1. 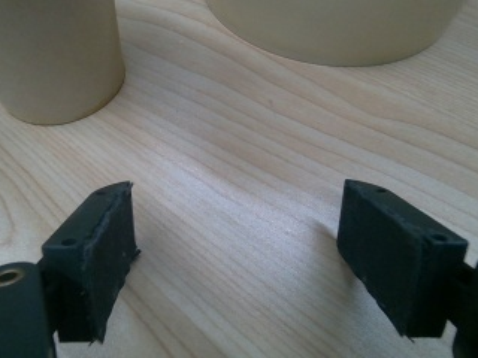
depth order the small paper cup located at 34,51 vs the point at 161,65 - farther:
The point at 161,65.
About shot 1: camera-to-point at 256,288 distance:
9.9 centimetres.
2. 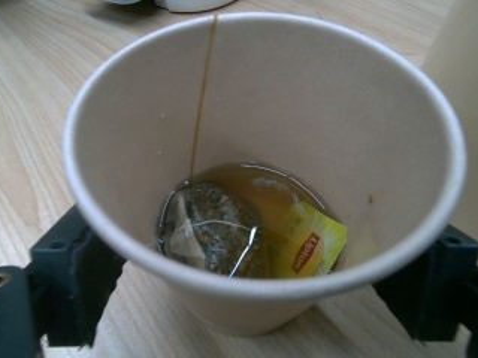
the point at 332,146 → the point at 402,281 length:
4.1 centimetres.
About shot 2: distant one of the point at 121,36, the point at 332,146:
The point at 121,36.
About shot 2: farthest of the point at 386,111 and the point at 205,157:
The point at 205,157.
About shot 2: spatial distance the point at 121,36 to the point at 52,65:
5.3 centimetres.
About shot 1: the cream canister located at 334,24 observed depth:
13.5 centimetres.
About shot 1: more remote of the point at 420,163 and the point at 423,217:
The point at 420,163.
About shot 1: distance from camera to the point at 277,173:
12.0 centimetres.
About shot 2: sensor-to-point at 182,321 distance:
11.7 centimetres.
